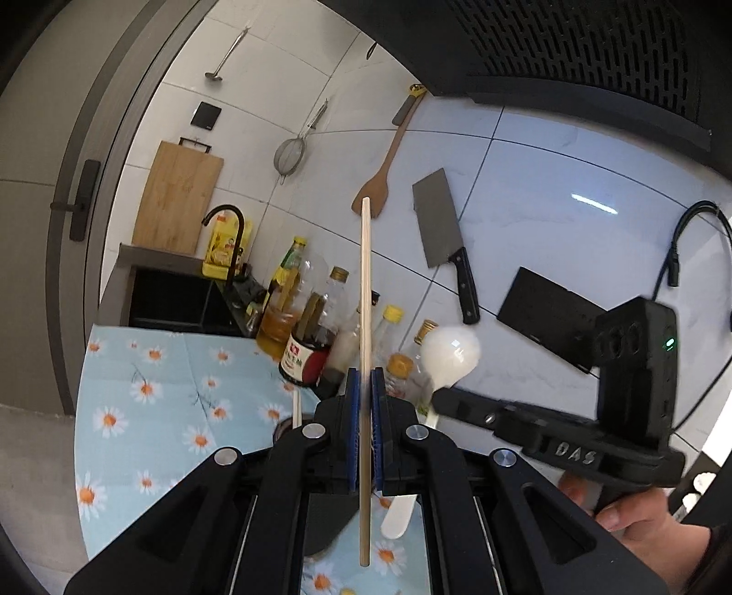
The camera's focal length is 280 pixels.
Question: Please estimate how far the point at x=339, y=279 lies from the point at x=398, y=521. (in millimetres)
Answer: Approx. 466 mm

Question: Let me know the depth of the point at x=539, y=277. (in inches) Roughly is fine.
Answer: Approx. 14 in

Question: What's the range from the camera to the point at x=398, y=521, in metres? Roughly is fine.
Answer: Approx. 0.14 m

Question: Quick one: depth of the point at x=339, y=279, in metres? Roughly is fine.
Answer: Approx. 0.56 m

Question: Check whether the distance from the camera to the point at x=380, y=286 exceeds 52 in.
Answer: No

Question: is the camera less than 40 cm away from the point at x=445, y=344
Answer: Yes

